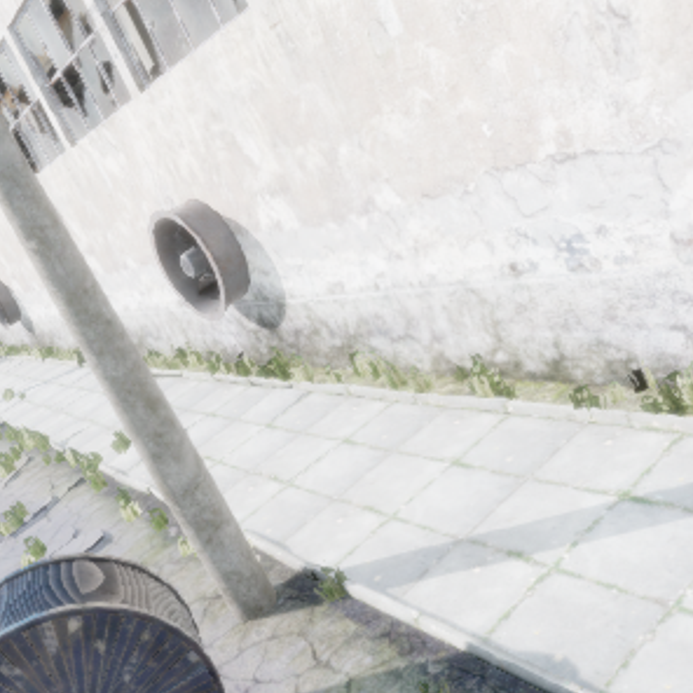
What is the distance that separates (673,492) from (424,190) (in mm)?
4295

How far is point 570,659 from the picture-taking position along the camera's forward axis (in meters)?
5.50

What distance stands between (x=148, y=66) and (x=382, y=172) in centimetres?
1051

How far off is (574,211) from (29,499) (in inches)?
415

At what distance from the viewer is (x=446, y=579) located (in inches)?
267

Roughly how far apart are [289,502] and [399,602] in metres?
2.95

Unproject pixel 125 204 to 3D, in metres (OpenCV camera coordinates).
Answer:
(-4.71, -2.96, 15.39)

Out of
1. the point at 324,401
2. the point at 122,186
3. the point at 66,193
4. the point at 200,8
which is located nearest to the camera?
the point at 324,401

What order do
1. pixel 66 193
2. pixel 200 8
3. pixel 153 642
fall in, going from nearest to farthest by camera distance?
1. pixel 153 642
2. pixel 66 193
3. pixel 200 8

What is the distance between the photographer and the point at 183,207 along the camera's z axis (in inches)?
511

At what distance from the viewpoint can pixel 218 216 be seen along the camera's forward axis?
1281 centimetres

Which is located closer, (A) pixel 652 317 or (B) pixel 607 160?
(B) pixel 607 160

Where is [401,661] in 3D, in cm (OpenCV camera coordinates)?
(41, 255, 604)

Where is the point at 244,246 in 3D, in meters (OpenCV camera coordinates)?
(-1.81, -1.67, 12.79)

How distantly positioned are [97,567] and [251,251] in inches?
315

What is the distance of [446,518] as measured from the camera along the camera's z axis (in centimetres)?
762

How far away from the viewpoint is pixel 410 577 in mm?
6977

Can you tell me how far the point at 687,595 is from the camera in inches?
224

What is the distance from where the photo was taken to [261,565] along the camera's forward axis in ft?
24.3

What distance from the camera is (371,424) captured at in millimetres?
10249

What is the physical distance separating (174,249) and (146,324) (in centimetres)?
458

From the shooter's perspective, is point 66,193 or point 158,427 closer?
point 158,427

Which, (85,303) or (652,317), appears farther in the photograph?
(652,317)
